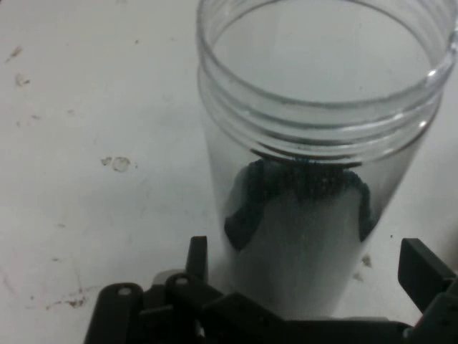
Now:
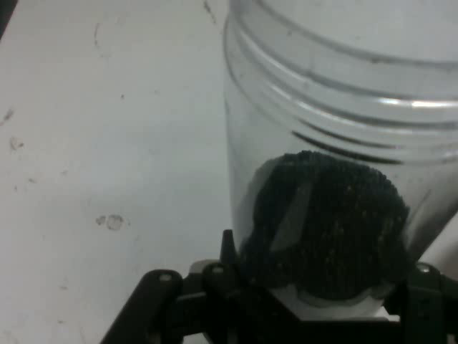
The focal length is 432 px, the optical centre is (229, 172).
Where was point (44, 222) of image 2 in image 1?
[45, 159]
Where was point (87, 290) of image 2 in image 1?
[87, 229]
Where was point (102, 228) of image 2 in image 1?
[107, 169]
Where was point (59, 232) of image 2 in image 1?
[60, 170]
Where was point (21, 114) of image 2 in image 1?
[29, 52]
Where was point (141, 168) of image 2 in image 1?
[152, 113]
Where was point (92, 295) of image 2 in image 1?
[92, 235]
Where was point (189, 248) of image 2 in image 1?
[198, 195]
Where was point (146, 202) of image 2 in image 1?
[155, 146]
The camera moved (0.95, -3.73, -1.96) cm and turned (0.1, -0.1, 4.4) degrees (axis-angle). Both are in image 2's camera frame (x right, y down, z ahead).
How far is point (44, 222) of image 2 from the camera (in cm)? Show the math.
Match in image 1: (45, 159)
Lens distortion: small
Without the rotation = (45, 159) rotated by (-0.1, 0.1, -4.4) degrees = (45, 174)
Disparity in y = 174 - 222 = -48 px
Pixels from centre = 174 - 172 = 2 px
Depth = (focal length * move down - pixels from centre * move ahead) / disparity = (432 * (-3.73) - 2 * (-1.96)) / (-48) = (-1611.36 - (-3.92)) / (-48) = -1607.44 / (-48) = 33.5 cm
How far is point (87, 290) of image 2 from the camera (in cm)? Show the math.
Match in image 1: (87, 229)
Lens distortion: small
Without the rotation = (87, 229) rotated by (-0.1, 0.1, -4.4) degrees = (93, 240)
Disparity in y = 240 - 290 = -50 px
Pixels from centre = 240 - 172 = 68 px
Depth = (focal length * move down - pixels from centre * move ahead) / disparity = (432 * (-3.73) - 68 * (-1.96)) / (-50) = (-1611.36 - (-133.28)) / (-50) = -1478.08 / (-50) = 29.6 cm
